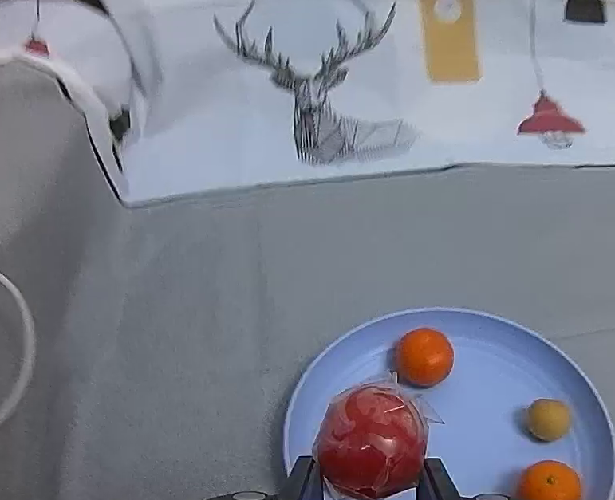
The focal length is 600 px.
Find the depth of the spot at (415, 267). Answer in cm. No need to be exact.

46 cm

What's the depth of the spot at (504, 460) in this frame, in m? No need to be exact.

0.32 m

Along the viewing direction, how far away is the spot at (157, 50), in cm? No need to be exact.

57 cm

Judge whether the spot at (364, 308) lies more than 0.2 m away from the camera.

Yes

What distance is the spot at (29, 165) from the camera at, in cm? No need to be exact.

38 cm

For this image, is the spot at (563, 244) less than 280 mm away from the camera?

No

